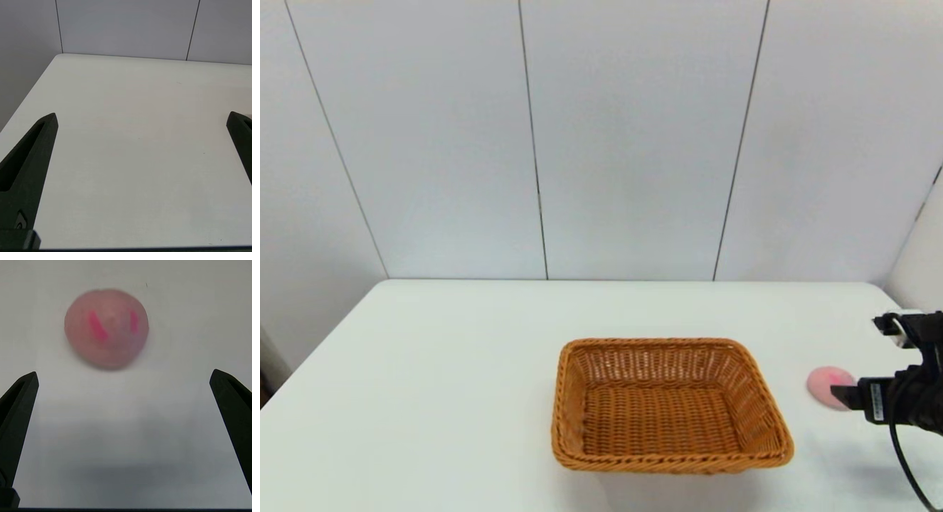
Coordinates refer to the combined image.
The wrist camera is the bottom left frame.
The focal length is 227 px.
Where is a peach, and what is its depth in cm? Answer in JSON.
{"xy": [106, 328], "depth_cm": 15.7}
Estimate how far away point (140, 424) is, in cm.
19.6
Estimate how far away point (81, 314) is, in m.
0.17
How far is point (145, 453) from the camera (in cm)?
19.4
